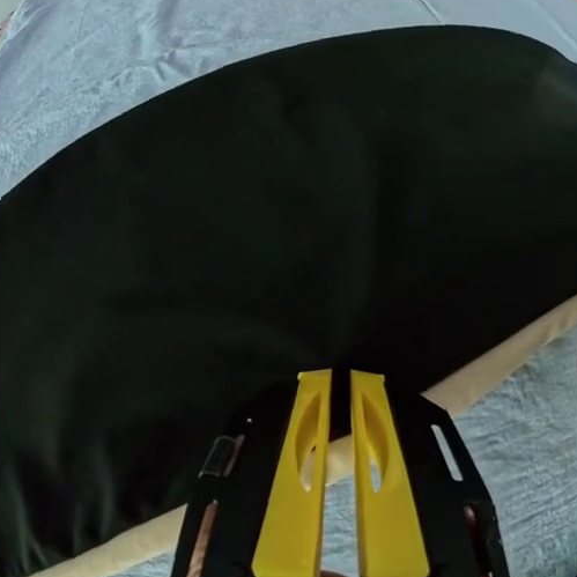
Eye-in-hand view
Where along the depth axis is the spot at pixel column 564, row 428, counting from the camera?
The camera is separated from the spot at pixel column 564, row 428 by 0.197 metres.
Is the camera more than 0.08 metres away from the spot at pixel column 515, row 474? Return a boolean.
true
The spot at pixel column 512, row 406 — depth?
The distance between the lens and the spot at pixel column 512, row 406 is 0.206 metres.
What's the range from the camera to the spot at pixel column 533, row 549?
The spot at pixel column 533, row 549 has a depth from the camera of 0.163 metres.
I need to know if the spot at pixel column 547, row 478 is closer than 0.4 metres to the camera. Return a boolean.
true
Estimate depth: the spot at pixel column 571, row 525.
The distance between the lens and the spot at pixel column 571, row 525 is 0.166 metres.
Could you estimate how far the spot at pixel column 550, row 530 is from the camera?
Looking through the camera, the spot at pixel column 550, row 530 is about 0.168 metres away.
